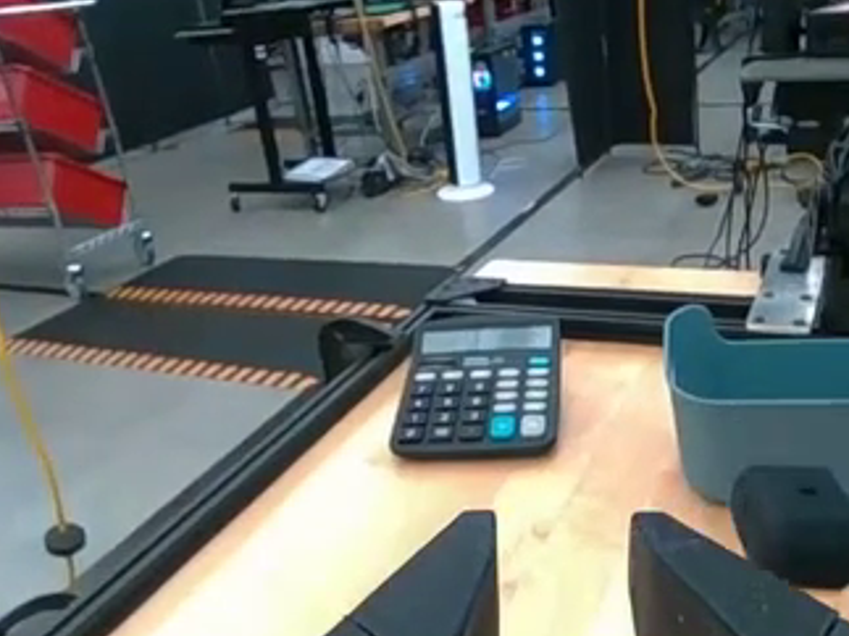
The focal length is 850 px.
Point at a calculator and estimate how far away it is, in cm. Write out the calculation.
Position in the image: (479, 403)
Edge pixels: (408, 388), (558, 388)
Apparent size = 558 - 408 = 150 px
Actual size ≈ 11.4 cm
Distance from the camera = focal length * actual size / apparent size = 850 * 11.4 / 150 = 64.6 cm
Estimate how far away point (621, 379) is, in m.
0.678
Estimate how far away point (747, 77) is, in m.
1.123
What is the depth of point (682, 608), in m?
0.088
